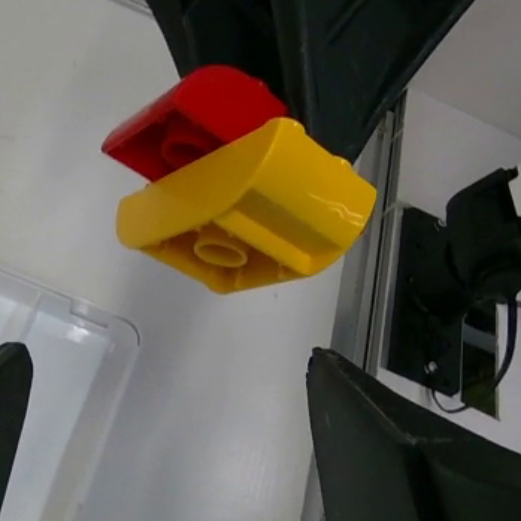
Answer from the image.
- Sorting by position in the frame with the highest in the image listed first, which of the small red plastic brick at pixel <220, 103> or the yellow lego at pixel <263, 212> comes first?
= the small red plastic brick
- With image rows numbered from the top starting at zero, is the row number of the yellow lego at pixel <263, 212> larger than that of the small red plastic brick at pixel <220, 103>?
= yes
